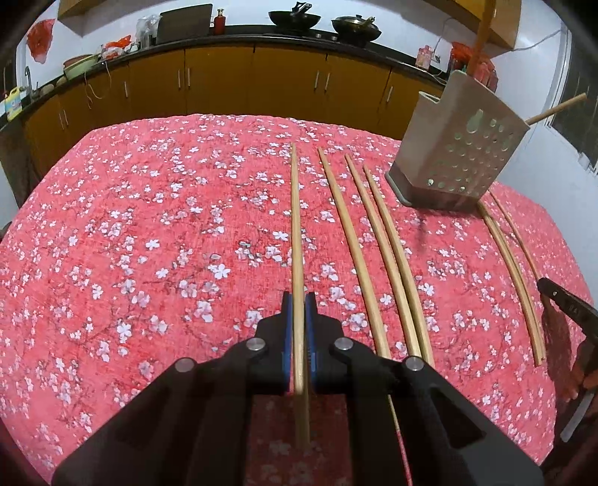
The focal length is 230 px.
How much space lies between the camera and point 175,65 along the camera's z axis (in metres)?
0.82

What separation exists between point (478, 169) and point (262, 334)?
0.824ft

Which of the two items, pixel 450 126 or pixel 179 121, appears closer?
pixel 450 126

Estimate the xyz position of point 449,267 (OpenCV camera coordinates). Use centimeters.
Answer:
(12.9, 2.1, 16.6)

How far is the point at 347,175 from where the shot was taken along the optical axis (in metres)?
0.23

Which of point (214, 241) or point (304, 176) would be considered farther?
point (304, 176)

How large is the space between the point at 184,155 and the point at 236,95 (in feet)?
3.69

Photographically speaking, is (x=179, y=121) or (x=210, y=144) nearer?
(x=210, y=144)

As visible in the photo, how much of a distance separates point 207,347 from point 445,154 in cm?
23.1

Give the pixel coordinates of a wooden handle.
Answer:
[557, 108]

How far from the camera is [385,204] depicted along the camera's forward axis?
8.10 inches

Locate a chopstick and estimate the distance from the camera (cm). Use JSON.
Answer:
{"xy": [296, 239], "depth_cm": 15.7}

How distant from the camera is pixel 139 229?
0.475ft

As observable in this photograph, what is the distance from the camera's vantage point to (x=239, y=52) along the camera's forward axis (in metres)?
0.84

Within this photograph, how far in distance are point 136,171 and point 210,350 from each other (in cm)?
19.9

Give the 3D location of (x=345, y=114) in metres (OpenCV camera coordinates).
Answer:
(0.277, -0.763, 1.184)

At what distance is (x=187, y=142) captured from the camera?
22.9 centimetres

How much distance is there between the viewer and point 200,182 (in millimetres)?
187

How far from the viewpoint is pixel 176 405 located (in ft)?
0.14
